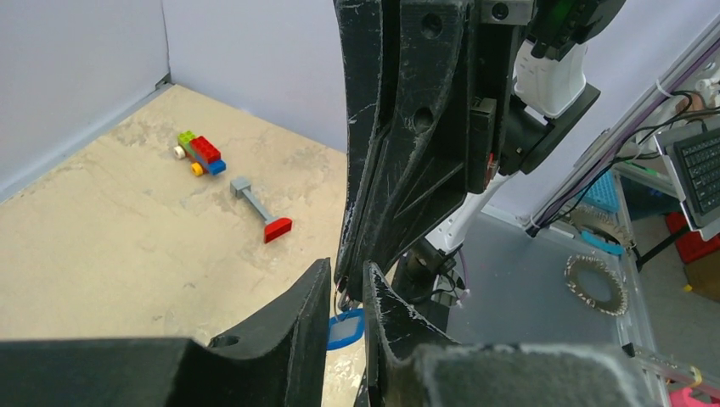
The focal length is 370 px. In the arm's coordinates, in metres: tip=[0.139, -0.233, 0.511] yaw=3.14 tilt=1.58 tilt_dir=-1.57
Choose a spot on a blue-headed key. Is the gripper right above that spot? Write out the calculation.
Blue-headed key: at (346, 328)
Spot straight below the gripper: (344, 270)
Error right in the picture ≈ 0.007 m
Error up in the picture ≈ -0.012 m
Picture right, in the arm's axes = (cos(yaw), sin(yaw)) = (cos(3.14), sin(3.14)) = (-1.000, 0.002)
Picture up, in the arm's axes = (-sin(yaw), cos(yaw)) = (-0.002, -1.000)
Move = error right × picture right + error up × picture up = 0.007 × (-1.000, 0.002) + (-0.012) × (-0.002, -1.000) = (-0.007, 0.012) m
New position = tip + move = (0.139, -0.233) + (-0.007, 0.012) = (0.132, -0.221) m
Distance to move = √((-0.007)² + 0.012²) = 0.014 m
Lined up (within 0.02 m)? 0.014 < 0.02, so yes
